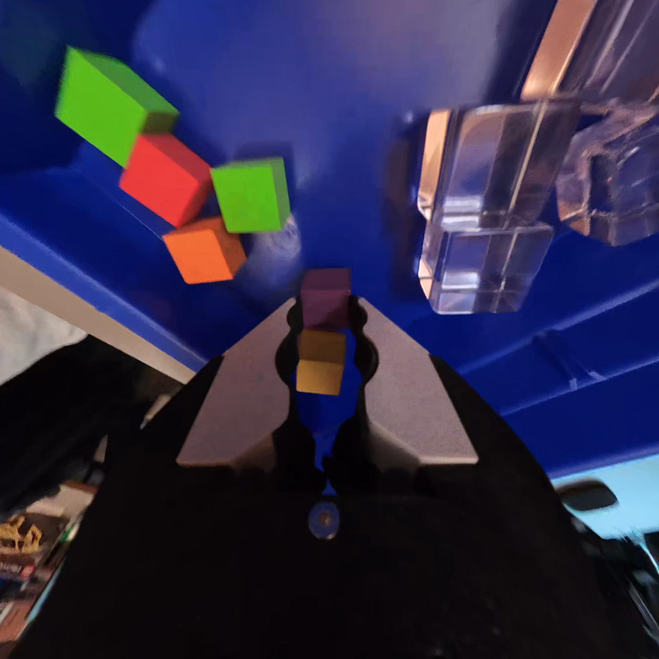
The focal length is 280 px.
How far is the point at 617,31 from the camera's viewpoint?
0.249ft

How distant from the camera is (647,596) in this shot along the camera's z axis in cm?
182.7

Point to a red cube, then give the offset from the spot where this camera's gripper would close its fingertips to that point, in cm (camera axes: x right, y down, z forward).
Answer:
(164, 178), offset (-6.7, -4.7, -3.9)

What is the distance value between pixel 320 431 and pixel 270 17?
19.2 centimetres

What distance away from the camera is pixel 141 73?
11.4 cm

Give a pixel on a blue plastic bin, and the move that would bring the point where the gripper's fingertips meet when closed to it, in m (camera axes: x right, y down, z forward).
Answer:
[356, 89], offset (0.012, -0.083, -0.039)

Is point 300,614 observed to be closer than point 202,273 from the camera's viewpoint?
Yes

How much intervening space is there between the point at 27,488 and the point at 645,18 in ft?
4.80

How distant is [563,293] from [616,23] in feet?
0.28

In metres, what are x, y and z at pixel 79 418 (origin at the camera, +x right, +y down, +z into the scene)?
(-0.918, 0.325, 1.014)

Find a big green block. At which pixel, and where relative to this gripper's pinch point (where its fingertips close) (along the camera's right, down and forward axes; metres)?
[103,103], offset (-0.080, -0.066, -0.053)

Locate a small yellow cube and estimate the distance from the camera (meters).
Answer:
[320,362], 0.137 meters

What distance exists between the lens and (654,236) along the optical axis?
0.362 feet

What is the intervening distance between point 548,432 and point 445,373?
0.168 feet

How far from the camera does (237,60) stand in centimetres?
11.0

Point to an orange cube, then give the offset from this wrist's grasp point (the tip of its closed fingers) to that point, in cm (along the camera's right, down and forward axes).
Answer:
(203, 249), offset (-5.9, -2.2, -2.2)

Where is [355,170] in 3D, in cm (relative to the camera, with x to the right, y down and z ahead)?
(1.2, -7.5, 13.0)

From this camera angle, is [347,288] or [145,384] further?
[145,384]

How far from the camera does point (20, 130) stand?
10.2cm

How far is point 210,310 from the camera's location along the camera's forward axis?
0.525 feet

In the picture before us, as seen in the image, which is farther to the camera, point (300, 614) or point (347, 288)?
point (347, 288)

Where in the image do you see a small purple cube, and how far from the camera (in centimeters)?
(326,299), 13.7 centimeters

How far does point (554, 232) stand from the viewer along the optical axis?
13.8 cm
